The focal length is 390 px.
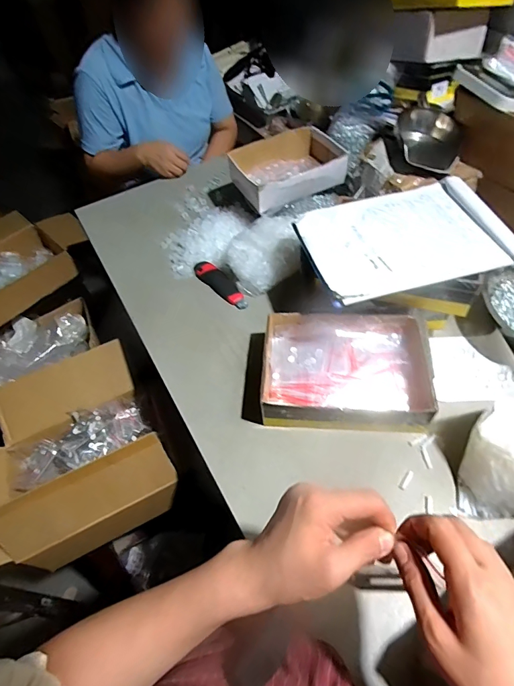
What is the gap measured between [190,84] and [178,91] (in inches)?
1.45

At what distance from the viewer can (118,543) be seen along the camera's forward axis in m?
1.075

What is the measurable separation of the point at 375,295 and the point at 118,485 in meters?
0.526

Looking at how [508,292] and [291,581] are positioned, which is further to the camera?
[508,292]

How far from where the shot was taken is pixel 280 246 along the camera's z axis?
0.746m

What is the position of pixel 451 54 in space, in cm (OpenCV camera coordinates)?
(41.8, -61.7, 83.1)

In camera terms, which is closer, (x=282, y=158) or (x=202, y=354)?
(x=202, y=354)

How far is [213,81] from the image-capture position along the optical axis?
112.7 centimetres

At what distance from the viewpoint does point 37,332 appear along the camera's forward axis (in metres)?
1.072

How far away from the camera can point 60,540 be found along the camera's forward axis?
2.192ft

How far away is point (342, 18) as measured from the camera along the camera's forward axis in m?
1.000

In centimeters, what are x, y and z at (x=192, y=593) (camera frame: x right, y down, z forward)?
(-5.2, 20.3, 31.4)

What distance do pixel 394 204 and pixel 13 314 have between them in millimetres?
1000

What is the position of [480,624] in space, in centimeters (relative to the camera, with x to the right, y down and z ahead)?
(14.3, 18.0, 24.8)

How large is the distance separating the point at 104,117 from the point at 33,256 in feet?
1.655

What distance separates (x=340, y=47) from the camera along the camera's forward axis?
3.451ft

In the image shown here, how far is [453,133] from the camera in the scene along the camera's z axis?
2.513ft

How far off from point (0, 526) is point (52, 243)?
3.159 feet

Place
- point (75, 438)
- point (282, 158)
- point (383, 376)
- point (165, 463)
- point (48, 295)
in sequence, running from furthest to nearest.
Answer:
point (48, 295) > point (282, 158) > point (75, 438) > point (165, 463) > point (383, 376)

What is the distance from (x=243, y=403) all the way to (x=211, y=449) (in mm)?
89

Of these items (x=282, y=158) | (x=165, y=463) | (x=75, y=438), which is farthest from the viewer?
(x=282, y=158)

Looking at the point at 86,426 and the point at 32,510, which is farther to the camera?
the point at 86,426

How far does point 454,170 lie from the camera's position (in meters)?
0.702
